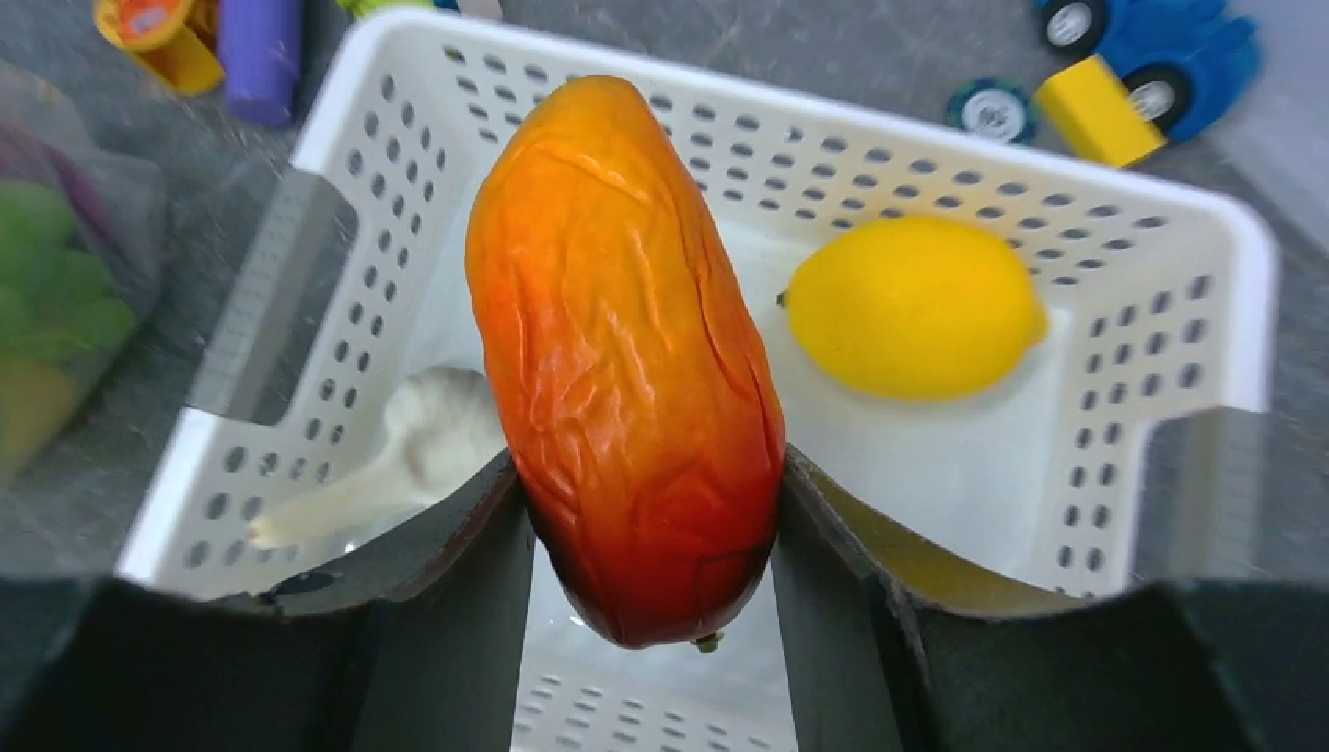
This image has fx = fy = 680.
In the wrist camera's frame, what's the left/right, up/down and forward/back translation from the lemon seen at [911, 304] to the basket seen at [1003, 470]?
Right 5.3 centimeters; down 6.1 centimeters; forward 4.3 centimeters
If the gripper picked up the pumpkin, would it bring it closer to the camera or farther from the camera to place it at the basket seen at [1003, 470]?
Farther
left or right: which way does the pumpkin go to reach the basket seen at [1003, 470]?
Right
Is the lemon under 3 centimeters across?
Nope
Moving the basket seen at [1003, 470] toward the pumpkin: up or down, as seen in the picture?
Up
